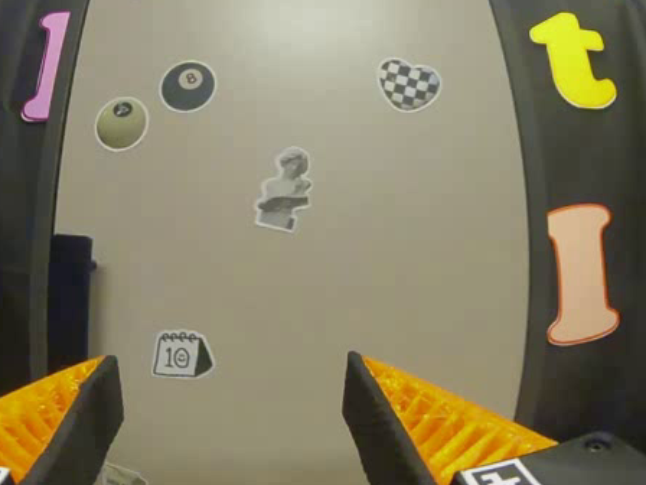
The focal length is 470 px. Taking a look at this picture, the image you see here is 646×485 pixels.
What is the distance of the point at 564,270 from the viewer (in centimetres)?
85.0

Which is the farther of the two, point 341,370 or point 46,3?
point 46,3

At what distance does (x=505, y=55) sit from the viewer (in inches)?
12.60

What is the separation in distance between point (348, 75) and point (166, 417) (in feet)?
1.051

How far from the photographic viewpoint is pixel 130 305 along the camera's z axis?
0.312m

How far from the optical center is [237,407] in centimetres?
31.2

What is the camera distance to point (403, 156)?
31.9 cm

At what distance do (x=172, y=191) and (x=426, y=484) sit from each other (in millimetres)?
285

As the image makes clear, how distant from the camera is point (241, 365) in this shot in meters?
0.314

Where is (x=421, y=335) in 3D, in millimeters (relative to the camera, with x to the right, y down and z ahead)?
(71, 75, 315)

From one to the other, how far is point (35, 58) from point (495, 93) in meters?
0.942

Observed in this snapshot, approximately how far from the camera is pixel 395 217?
31.8 cm

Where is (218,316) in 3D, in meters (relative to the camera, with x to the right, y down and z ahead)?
(-0.071, 0.061, 0.314)

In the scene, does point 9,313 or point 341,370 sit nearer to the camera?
point 341,370

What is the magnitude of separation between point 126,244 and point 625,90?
3.505 feet

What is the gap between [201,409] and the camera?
31.2cm

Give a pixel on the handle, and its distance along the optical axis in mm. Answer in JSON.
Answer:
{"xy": [71, 296], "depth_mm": 277}
